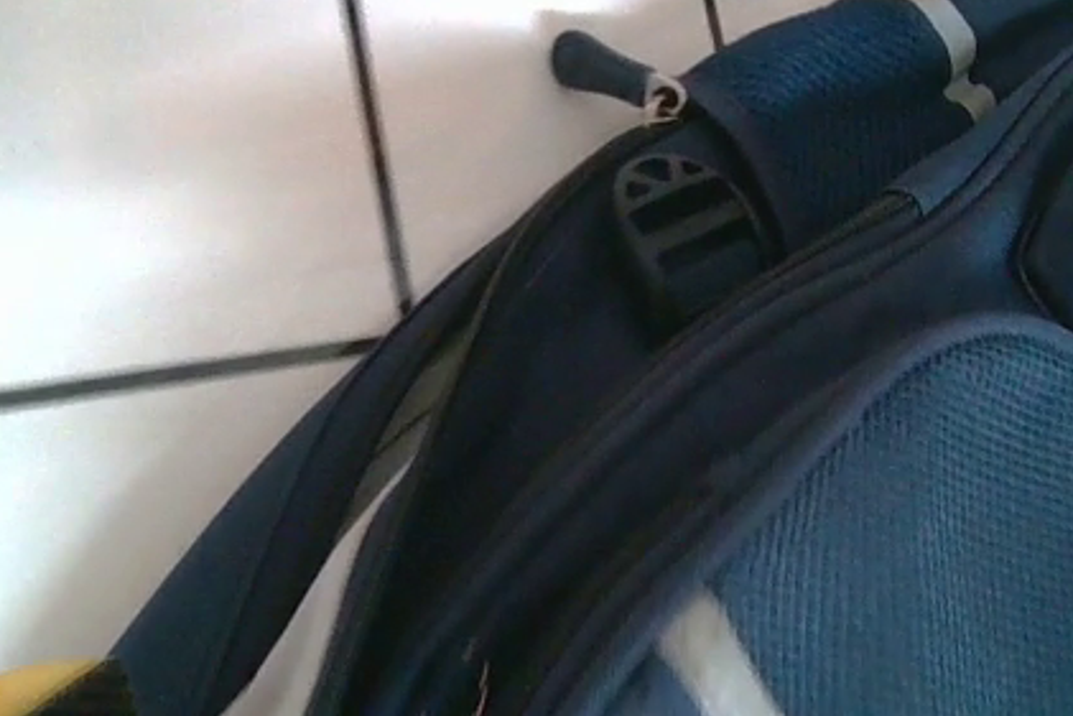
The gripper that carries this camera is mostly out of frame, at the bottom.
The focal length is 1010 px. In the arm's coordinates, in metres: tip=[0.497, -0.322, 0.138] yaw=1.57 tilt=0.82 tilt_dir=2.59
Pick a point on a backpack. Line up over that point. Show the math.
Backpack: pixel (686, 600)
Going straight down, the gripper lands at: (434, 665)
Gap right in the picture ≈ 0.025 m
Gap up in the picture ≈ 0.009 m
Picture right, in the arm's axes = (cos(yaw), sin(yaw)) = (cos(1.57), sin(1.57)) = (0.001, 1.000)
Picture up, in the arm's axes = (-sin(yaw), cos(yaw)) = (-1.000, 0.001)
Move = gap right × picture right + gap up × picture up = 0.025 × (0.001, 1.000) + 0.009 × (-1.000, 0.001) = (-0.009, 0.025) m
Goal = tip + move = (0.497, -0.322) + (-0.009, 0.025) = (0.488, -0.297) m
Length of the move = √((-0.009)² + 0.025²) = 0.027 m
Lined up before moving (within 0.02 m)? 0.027 ≥ 0.02, so no
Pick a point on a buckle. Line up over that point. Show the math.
Buckle: pixel (691, 235)
Going straight down, the gripper lands at: (434, 665)
Gap right in the picture ≈ 0.063 m
Gap up in the picture ≈ 0.079 m
Picture right, in the arm's axes = (cos(yaw), sin(yaw)) = (cos(1.57), sin(1.57)) = (0.001, 1.000)
Picture up, in the arm's axes = (-sin(yaw), cos(yaw)) = (-1.000, 0.001)
Move = gap right × picture right + gap up × picture up = 0.063 × (0.001, 1.000) + 0.079 × (-1.000, 0.001) = (-0.079, 0.063) m
Goal = tip + move = (0.497, -0.322) + (-0.079, 0.063) = (0.418, -0.259) m
Length of the move = √((-0.079)² + 0.063²) = 0.101 m
Lined up before moving (within 0.02 m)? 0.101 ≥ 0.02, so no
